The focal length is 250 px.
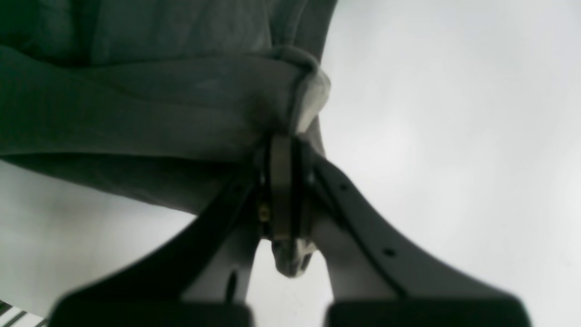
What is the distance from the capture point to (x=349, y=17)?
15.5cm

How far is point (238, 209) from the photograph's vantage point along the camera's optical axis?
74mm

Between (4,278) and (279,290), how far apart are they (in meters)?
0.212

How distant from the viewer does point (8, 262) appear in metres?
0.184

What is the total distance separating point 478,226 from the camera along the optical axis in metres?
0.177

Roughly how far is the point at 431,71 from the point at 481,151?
0.065m

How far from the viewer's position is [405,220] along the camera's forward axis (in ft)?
0.579

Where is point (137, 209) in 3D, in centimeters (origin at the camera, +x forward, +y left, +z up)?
(18.0, 11.1, -3.3)

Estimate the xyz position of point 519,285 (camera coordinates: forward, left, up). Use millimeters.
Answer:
(183, -171, -91)

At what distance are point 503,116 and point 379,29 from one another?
102mm

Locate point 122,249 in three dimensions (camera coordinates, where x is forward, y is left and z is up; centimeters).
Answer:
(18.4, 12.5, -6.3)

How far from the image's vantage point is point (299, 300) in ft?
0.622

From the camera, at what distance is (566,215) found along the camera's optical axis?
0.176m

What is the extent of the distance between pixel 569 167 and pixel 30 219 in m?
0.389

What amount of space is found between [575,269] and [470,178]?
0.113 m

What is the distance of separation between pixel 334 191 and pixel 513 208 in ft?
0.566

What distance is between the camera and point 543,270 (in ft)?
0.595

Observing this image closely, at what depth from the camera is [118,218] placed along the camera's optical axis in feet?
0.592
